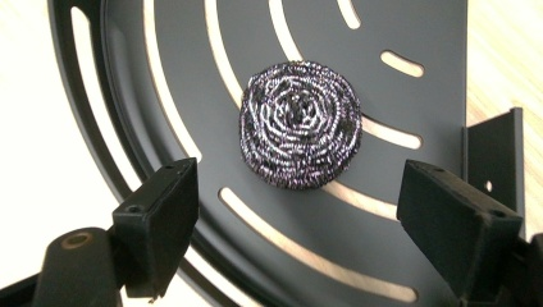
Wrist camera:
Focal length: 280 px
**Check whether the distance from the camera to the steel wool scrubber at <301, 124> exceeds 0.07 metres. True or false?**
True

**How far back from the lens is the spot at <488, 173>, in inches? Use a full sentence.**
The spot at <488, 173> is at a depth of 5.0 inches.

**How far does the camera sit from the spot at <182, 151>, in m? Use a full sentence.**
The spot at <182, 151> is at a depth of 0.163 metres.

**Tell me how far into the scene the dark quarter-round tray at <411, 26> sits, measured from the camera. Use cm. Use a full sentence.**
The distance between the lens and the dark quarter-round tray at <411, 26> is 15.7 centimetres.

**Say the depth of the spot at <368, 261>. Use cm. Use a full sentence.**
The camera is separated from the spot at <368, 261> by 14.7 centimetres.

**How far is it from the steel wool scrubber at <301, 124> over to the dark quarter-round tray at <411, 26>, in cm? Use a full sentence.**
As the crow flies, the steel wool scrubber at <301, 124> to the dark quarter-round tray at <411, 26> is 9.8 centimetres.

